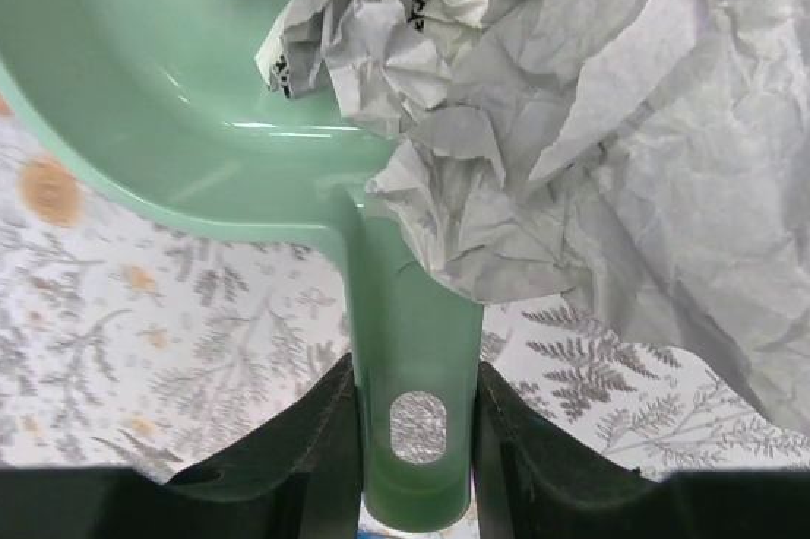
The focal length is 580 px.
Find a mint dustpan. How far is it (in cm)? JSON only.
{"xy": [122, 63], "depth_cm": 11.1}
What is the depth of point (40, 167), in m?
0.320
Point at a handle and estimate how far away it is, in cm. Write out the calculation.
Pixel: (414, 329)
Opposite edges: (355, 376), (476, 364)
Apparent span = √((476 − 355)² + (376 − 364)²) = 122 px
Real span ≈ 2.5 cm
Distance = focal length × real span ÷ apparent span = 580 × 2.5 ÷ 122 = 11.9 cm
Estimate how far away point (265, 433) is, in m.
0.092
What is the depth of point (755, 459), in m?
0.302
